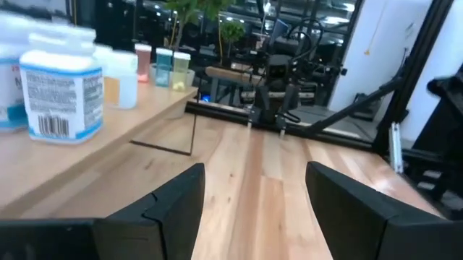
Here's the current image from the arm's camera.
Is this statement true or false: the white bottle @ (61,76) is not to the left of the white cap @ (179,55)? False.
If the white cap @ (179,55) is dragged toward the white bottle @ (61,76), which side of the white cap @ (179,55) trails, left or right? Right.
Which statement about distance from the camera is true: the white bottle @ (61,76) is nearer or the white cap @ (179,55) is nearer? The white bottle is nearer.
